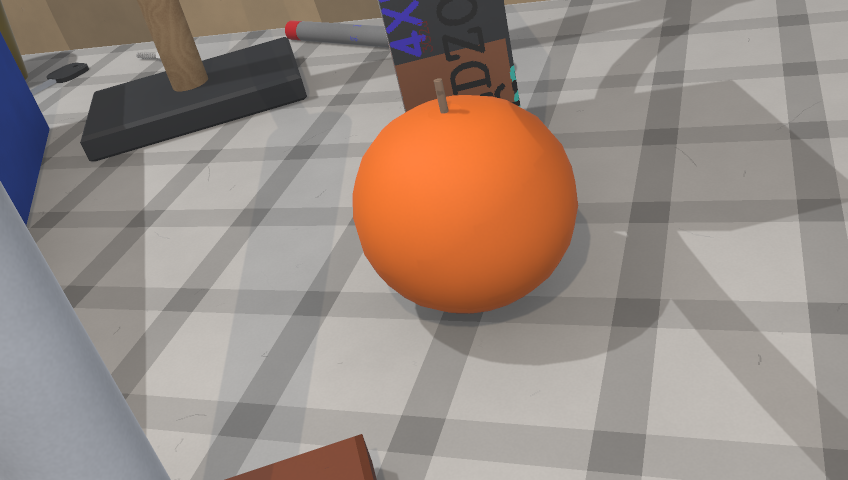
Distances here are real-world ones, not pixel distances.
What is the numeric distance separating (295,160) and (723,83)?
0.195 meters

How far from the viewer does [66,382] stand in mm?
130

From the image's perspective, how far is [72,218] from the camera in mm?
388

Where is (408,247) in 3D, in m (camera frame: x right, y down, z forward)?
(-0.004, 0.002, 0.236)

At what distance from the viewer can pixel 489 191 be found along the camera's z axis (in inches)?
9.02

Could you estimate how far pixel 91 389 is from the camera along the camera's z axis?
0.441 ft

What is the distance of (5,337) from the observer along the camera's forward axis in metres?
0.120

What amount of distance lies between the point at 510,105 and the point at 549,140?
0.017m

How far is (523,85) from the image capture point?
0.404 meters

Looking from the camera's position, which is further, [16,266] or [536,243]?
[536,243]

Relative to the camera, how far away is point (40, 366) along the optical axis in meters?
0.125

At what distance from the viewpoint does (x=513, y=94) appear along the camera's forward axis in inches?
11.32

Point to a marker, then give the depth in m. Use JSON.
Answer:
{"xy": [337, 33], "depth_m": 0.499}

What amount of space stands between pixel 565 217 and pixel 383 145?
0.190 feet

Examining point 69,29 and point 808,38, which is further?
point 69,29

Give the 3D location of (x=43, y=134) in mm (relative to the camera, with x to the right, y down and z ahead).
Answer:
(-218, -60, 475)

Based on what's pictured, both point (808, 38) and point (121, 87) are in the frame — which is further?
point (121, 87)

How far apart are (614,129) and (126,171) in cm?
24.1
